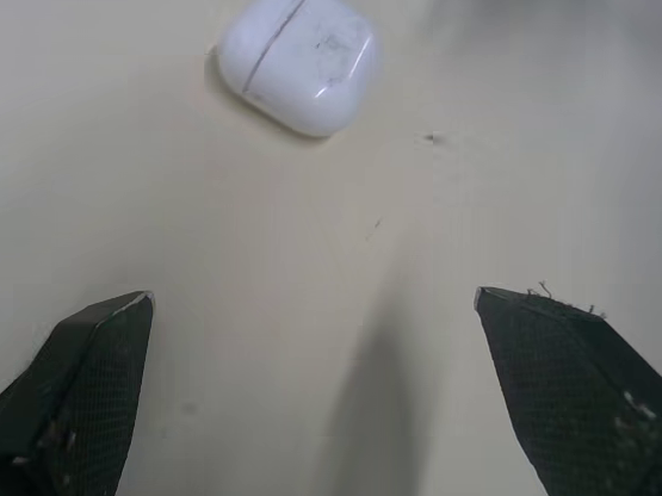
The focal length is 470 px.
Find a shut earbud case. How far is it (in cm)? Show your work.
Pixel: (298, 56)
Opposite edges: (239, 16), (362, 94)
Size in the image = √((362 − 239)² + (94 − 16)²) = 146 px
Physical size ≈ 4.4 cm
Distance = focal length × physical size / size in the image = 470 × 4.4 / 146 = 14.2 cm
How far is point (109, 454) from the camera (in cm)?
7.3
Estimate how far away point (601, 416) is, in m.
0.06
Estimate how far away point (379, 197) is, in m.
0.16
